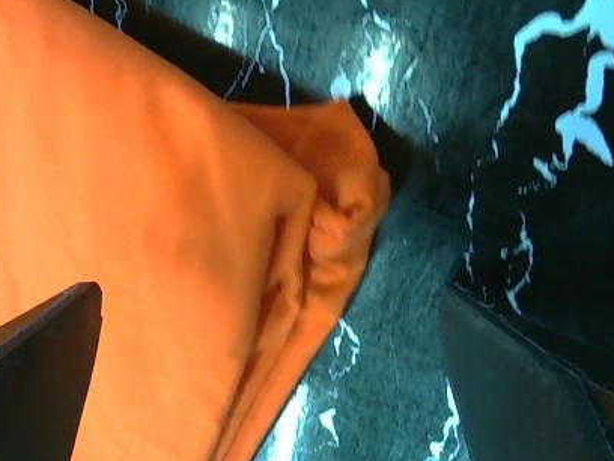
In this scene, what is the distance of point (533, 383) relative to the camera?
0.099 metres

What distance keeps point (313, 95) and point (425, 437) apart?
0.102 m

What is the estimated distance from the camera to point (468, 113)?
13.7 cm

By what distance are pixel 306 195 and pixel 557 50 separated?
62 millimetres

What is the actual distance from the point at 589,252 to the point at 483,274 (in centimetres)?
2.4

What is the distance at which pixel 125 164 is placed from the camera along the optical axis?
159 millimetres

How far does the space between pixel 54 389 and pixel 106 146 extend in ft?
0.236

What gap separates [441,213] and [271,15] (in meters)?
0.068

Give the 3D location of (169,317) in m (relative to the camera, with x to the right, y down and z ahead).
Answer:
(-0.040, 0.025, 0.168)

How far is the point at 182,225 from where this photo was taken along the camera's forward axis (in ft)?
0.504

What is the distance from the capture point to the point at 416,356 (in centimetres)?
16.6

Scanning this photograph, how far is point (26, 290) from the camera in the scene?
0.698 feet

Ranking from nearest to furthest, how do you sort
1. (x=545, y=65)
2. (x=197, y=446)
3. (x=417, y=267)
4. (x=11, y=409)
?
(x=11, y=409) < (x=545, y=65) < (x=417, y=267) < (x=197, y=446)

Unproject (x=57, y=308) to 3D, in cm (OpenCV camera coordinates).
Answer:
(-5.3, 1.6, 12.2)

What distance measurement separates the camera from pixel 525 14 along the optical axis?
124mm

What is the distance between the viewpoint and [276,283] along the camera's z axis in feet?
0.508

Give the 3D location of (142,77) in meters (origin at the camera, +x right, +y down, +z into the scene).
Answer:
(-0.043, -0.040, 0.151)

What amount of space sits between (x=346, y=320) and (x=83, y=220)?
86 mm

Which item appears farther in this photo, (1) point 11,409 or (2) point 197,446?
(2) point 197,446

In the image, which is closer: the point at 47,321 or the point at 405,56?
the point at 47,321

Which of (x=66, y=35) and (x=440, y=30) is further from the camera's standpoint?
(x=66, y=35)

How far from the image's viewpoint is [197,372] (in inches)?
6.72

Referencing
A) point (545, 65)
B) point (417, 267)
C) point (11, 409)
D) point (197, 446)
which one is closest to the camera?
point (11, 409)
